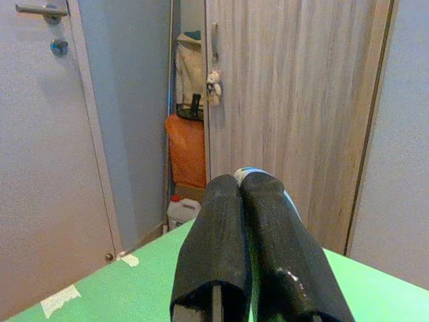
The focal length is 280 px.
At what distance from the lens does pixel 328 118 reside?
0.776 m

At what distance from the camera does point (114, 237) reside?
1048 millimetres

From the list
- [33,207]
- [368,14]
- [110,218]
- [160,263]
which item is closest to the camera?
[160,263]

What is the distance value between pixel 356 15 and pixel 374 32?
0.086 m

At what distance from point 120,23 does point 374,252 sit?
3.347 ft

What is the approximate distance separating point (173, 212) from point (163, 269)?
2.273ft

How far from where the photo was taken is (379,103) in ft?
1.937

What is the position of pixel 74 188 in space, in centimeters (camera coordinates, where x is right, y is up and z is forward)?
(-44.5, -8.9, 87.6)

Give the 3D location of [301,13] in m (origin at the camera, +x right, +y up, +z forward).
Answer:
(0.228, 0.388, 0.717)

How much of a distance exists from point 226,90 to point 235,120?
100 mm

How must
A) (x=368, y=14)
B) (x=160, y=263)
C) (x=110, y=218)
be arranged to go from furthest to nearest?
1. (x=110, y=218)
2. (x=368, y=14)
3. (x=160, y=263)

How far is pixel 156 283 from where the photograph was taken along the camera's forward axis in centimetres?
43.2

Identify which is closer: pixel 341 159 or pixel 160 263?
pixel 160 263

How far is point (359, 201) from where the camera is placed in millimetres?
681

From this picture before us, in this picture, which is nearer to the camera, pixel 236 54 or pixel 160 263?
pixel 160 263

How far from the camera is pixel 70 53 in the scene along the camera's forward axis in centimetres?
79.3

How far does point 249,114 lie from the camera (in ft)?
2.879

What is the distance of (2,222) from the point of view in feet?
2.363

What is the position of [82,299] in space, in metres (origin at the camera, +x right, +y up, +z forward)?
(-0.196, -0.205, 0.407)

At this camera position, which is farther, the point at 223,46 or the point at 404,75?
the point at 223,46

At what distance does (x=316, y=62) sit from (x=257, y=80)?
17.3 centimetres

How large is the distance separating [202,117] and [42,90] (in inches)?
19.94

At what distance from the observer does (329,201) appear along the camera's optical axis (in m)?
0.851
